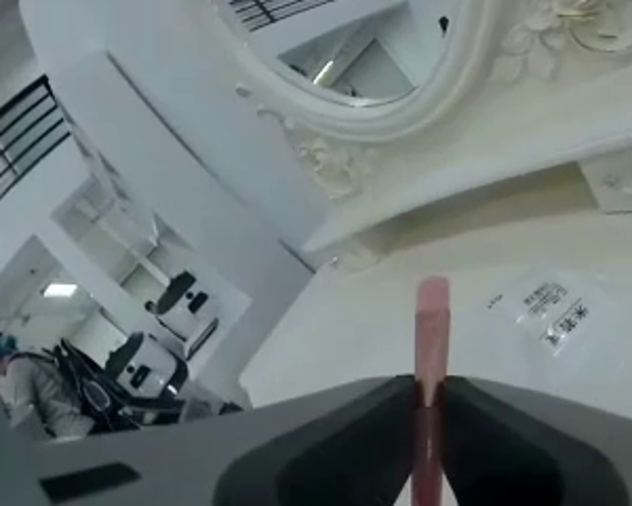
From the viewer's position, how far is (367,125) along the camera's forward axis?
1.524 ft

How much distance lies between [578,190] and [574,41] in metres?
0.160

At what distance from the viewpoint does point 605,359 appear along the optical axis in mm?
141

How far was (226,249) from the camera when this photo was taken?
1.262 metres

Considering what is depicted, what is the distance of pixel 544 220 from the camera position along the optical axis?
0.277m

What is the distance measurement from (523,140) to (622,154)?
106 mm

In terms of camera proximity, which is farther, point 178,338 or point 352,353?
point 178,338

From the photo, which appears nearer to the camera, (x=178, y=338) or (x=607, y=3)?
(x=607, y=3)

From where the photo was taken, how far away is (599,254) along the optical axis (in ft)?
0.626

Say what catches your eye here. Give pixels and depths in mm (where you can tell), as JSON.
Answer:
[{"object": "packet", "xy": [548, 306], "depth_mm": 200}, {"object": "thin pink stick", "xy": [432, 321]}]

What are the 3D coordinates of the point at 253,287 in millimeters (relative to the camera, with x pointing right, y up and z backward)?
(-239, -132, -1285)

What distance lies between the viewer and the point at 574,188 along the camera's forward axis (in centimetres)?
26.4

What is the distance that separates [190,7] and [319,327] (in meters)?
0.635

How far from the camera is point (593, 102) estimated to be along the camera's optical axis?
188 millimetres

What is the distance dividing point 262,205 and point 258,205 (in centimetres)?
3.4

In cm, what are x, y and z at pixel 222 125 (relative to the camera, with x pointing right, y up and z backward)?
(-28.8, 36.1, -92.8)

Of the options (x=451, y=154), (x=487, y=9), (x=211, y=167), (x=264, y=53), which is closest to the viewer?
(x=487, y=9)

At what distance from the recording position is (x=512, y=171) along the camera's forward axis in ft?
0.775
